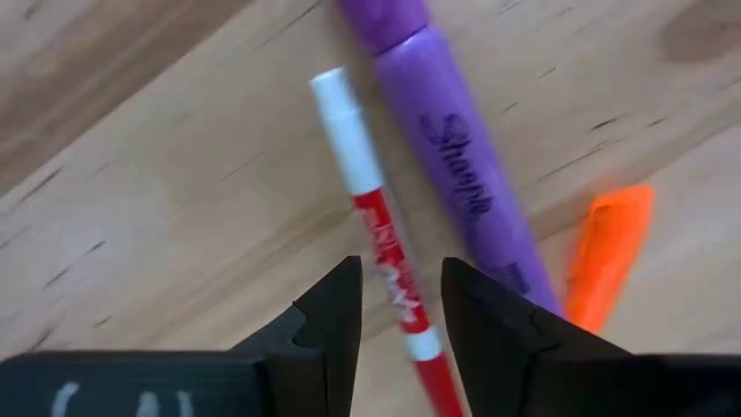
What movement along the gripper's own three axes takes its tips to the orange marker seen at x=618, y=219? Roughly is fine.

Right by 6 centimetres; up by 2 centimetres; forward by 1 centimetre

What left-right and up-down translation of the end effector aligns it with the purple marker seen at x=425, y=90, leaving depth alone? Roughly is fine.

Right by 0 centimetres; up by 5 centimetres

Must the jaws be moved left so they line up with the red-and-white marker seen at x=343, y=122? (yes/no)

Yes

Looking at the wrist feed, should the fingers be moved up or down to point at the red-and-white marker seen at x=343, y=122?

Up

